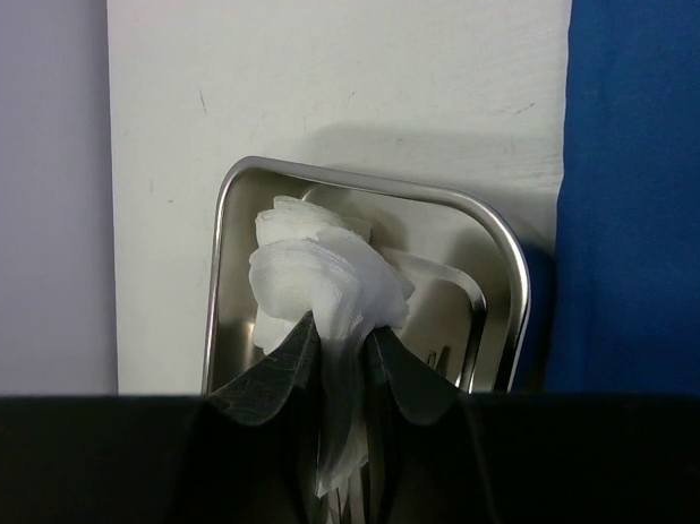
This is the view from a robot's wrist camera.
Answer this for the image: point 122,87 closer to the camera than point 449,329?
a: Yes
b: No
b

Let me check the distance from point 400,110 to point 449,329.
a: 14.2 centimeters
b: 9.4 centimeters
b

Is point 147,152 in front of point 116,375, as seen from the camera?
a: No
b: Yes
b

